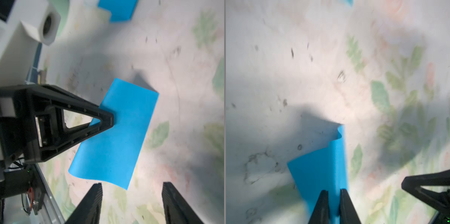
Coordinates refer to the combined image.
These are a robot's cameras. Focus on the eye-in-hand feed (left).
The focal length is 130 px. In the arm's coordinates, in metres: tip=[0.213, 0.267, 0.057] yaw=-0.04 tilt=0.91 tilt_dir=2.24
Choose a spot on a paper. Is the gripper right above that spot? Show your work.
Paper: at (118, 135)
Where the gripper would land: (159, 175)
Offset right in the picture: about -0.038 m
Offset up in the picture: about 0.038 m
Picture right, in the arm's axes = (cos(yaw), sin(yaw)) = (cos(-0.04), sin(-0.04)) = (0.999, -0.040)
Picture up, in the arm's axes = (-sin(yaw), cos(yaw)) = (0.040, 0.999)
Move = offset right * picture right + offset up * picture up = -0.038 * (0.999, -0.040) + 0.038 * (0.040, 0.999) = (-0.036, 0.039) m
Goal = tip + move = (0.213, 0.267) + (-0.036, 0.039) = (0.177, 0.306) m
Length of the move = sqrt((-0.036)^2 + 0.039^2) = 0.053 m
Lined up (within 0.02 m)? 0.053 >= 0.02, so no
